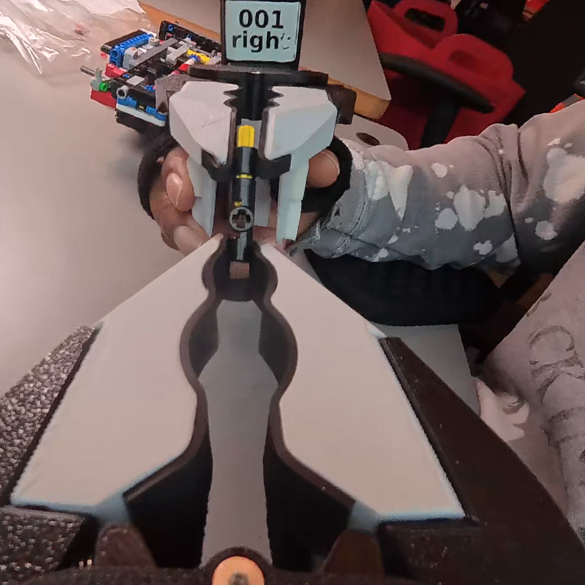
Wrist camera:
From where the picture was taken, the spot at pixel (506,435) is about 12.0 inches away.
Relative to the camera, the spot at pixel (4,388) sits at a depth of 8.2 inches.
Checking the spot at pixel (464,389) against the spot at pixel (507,112), the farther from the camera turns out to be the spot at pixel (507,112).
For the spot at pixel (349,392) versus the spot at pixel (469,114), the deeper object is the spot at pixel (469,114).
Between the spot at pixel (507,112) and the spot at pixel (469,114), the distance is 3.3 inches.
The spot at pixel (584,145) is at a depth of 13.8 inches.
The direct distance between the spot at pixel (4,388) and the spot at pixel (349,392) works out to 7.8 inches.
